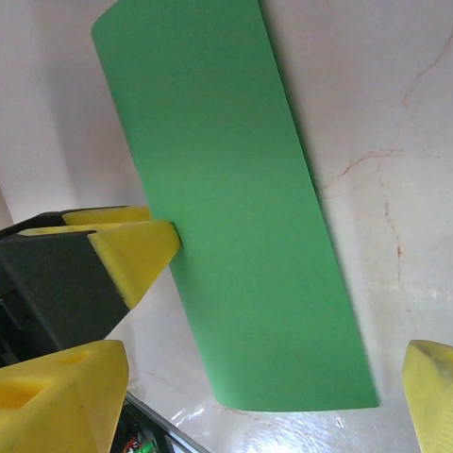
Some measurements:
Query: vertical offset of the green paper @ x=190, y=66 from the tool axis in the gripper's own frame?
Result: up 0.062 metres
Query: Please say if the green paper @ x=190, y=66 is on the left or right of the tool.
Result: left
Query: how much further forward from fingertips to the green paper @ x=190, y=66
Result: 0.103 metres
